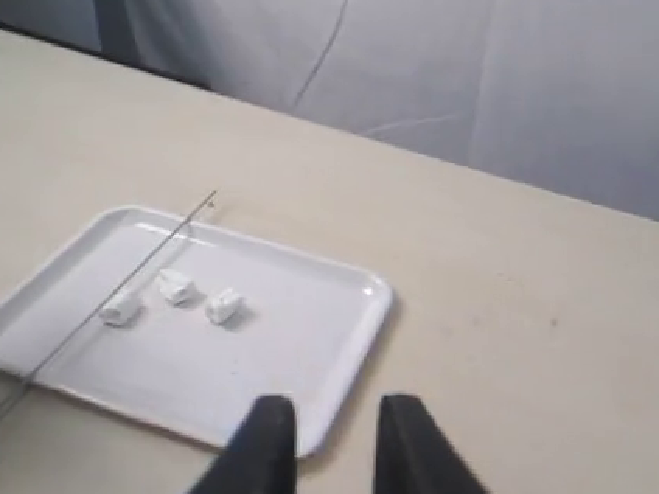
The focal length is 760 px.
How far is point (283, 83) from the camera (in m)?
0.974
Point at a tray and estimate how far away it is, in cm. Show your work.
Position in the image: (314, 327)
Edge pixels: (29, 280), (355, 378)
Span in pixels = √((355 − 29)² + (378 − 280)²) = 340 px
Physical span ≈ 25.7 cm
Distance from the camera = focal length × physical span / span in pixels = 760 × 25.7 / 340 = 57.4 cm
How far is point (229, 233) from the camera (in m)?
0.630
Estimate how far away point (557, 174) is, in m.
0.835
